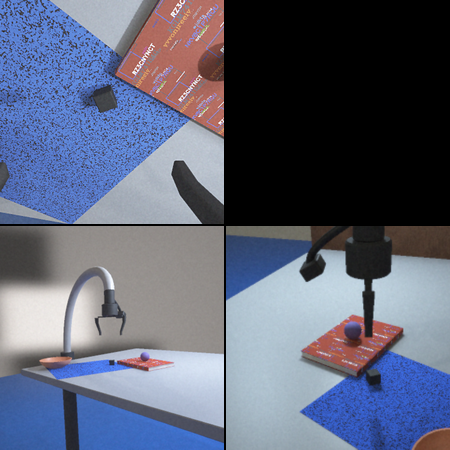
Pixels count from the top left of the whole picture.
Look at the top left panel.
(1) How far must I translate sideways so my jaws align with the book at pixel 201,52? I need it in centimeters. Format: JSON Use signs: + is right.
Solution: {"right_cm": 11.5}
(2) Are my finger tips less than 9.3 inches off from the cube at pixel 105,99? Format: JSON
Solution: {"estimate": true}
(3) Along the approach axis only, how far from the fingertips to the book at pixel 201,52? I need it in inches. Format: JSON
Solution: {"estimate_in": 4.9}
